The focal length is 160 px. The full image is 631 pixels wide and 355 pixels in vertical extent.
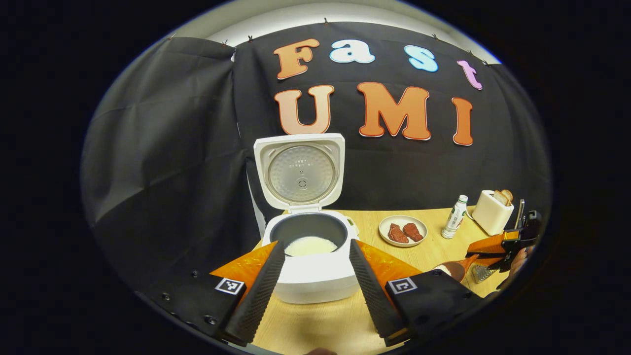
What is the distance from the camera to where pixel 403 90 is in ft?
1.707

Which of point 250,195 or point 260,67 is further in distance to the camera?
point 250,195

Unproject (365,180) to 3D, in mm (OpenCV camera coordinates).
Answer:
(244, -7, 742)

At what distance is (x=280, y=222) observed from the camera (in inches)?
17.09

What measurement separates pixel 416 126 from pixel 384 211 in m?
0.483

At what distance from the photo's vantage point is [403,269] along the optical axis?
0.081 metres

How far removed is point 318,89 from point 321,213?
653 mm

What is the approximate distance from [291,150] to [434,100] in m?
0.709

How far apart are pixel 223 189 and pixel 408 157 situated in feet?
3.181

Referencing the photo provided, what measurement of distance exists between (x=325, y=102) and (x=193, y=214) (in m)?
0.875

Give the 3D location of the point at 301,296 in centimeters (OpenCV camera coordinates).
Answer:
(-2.7, 26.1, 23.6)

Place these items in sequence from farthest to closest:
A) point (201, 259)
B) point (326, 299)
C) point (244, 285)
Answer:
point (201, 259), point (326, 299), point (244, 285)

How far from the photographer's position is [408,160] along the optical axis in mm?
637

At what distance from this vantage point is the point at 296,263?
0.874ft

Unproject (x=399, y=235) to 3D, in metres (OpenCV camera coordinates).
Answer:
(0.306, 0.225, 0.489)

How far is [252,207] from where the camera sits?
103.9 centimetres

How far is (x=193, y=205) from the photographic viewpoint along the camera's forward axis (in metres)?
0.566

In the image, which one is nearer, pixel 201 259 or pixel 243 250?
pixel 201 259

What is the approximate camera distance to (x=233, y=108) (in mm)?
789

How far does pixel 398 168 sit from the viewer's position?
66.7 centimetres

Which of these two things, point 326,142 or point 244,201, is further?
point 244,201

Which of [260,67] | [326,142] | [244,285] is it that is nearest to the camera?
[244,285]

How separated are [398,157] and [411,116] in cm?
23.0
